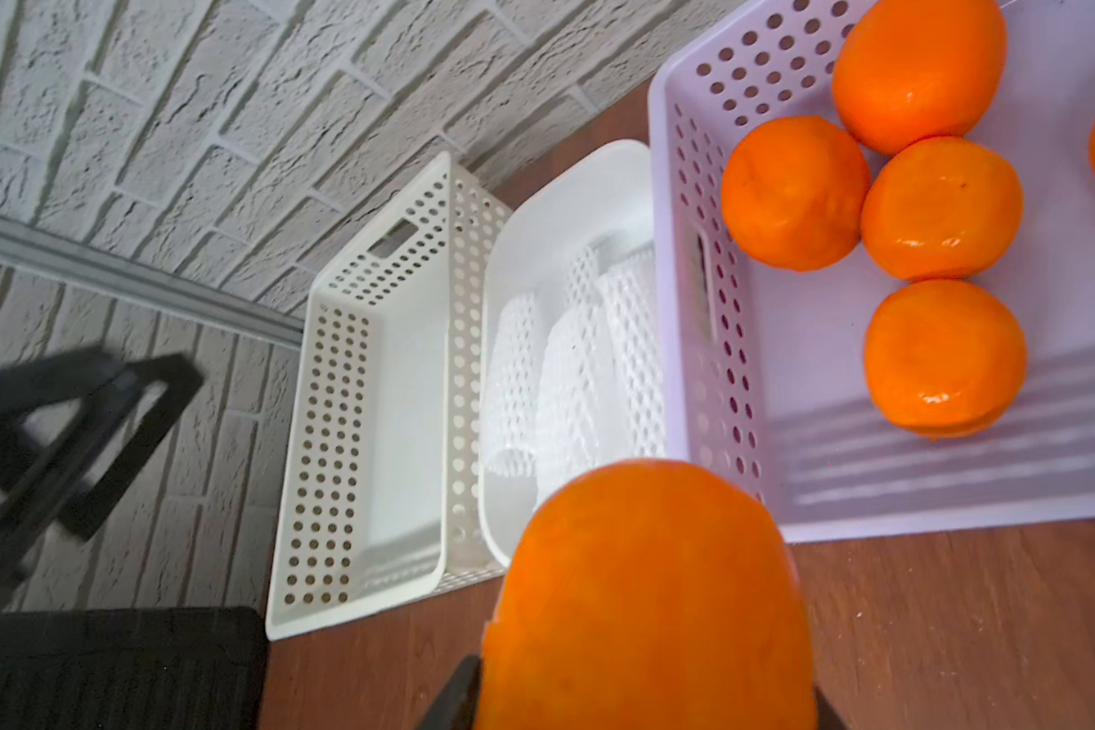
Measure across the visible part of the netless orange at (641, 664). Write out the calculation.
Actual size ≈ 4.2 cm
Endpoints: (482, 664), (813, 664)
Size in pixels = 813 − 482 = 331 px
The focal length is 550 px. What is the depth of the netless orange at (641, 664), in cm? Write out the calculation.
Distance from the camera = focal length × actual size / size in pixels = 550 × 4.2 / 331 = 7.0 cm
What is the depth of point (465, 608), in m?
0.431
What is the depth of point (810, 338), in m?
0.303
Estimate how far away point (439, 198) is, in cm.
51.0
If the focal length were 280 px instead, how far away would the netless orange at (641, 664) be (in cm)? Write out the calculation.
Distance from the camera = focal length × actual size / size in pixels = 280 × 4.2 / 331 = 3.6 cm
